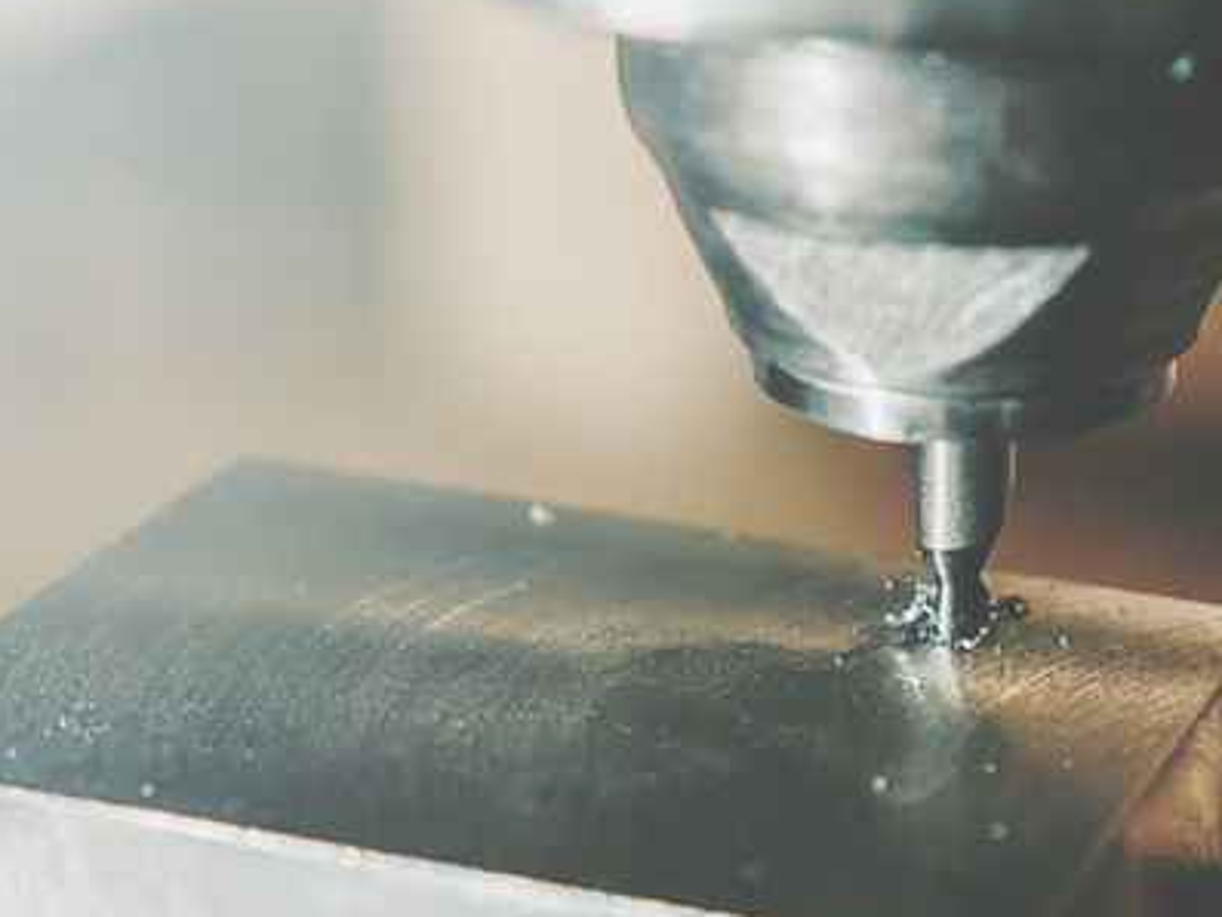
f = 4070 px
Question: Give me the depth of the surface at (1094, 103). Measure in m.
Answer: About 0.270 m from the camera.

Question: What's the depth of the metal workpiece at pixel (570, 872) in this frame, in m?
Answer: Looks like 0.281 m.

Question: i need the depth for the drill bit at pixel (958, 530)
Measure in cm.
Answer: It's 30.4 cm away.

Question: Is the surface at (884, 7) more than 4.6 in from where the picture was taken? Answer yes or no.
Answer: yes

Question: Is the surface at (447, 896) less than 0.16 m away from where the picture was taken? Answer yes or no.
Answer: no

